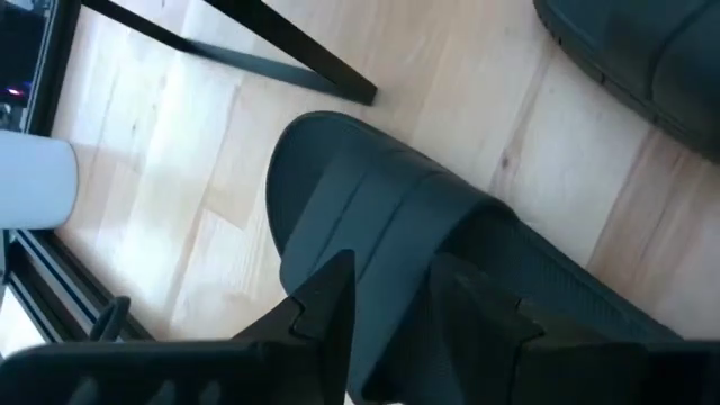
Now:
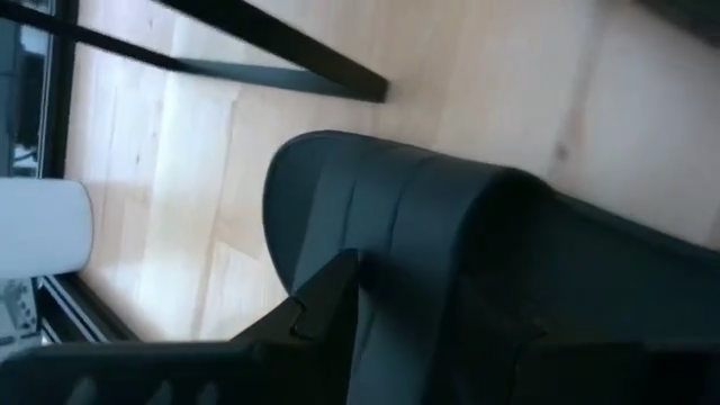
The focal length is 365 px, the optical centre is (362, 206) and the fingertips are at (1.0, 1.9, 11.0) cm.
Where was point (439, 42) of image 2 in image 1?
[422, 61]
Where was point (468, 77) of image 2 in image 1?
[442, 92]
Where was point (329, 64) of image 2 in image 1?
[327, 65]
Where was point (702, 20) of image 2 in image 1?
[611, 77]
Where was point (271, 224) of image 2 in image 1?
[273, 192]
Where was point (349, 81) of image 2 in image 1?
[343, 83]
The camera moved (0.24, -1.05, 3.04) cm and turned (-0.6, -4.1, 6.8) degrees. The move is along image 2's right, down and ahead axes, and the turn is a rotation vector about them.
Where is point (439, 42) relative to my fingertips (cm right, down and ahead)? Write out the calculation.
Match in image 1: (422, 61)
Lens distortion: small
Corrected for the turn = (422, 61) rotated by (0.6, 4.1, -6.8) degrees = (431, 47)
Shift in x = 431 - 439 = -8 px, too small to triangulate
Depth ~ 15.6 cm
Right of the camera = (x - centre x) * depth / focal length = (439 - 362) * 15.6 / 365 = 3.3 cm
Down from the camera = (y - centre y) * depth / focal length = (42 - 206) * 15.6 / 365 = -7.0 cm
From the fingertips = (right, down, depth) - fingertips = (3.3, -7.0, 15.6) - (1.0, 1.9, 11.0) = (2.3, -8.9, 4.6) cm
Between the fingers? no
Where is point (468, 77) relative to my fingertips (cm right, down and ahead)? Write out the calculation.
Match in image 1: (442, 92)
Lens distortion: small, but the point shifts too little to triangulate reliably
Depth ~ 14.9 cm
Right of the camera = (x - centre x) * depth / focal length = (468 - 362) * 14.9 / 365 = 4.3 cm
Down from the camera = (y - centre y) * depth / focal length = (77 - 206) * 14.9 / 365 = -5.3 cm
From the fingertips = (right, down, depth) - fingertips = (4.3, -5.3, 14.9) - (1.0, 1.9, 11.0) = (3.3, -7.2, 3.9) cm
Between the fingers? no
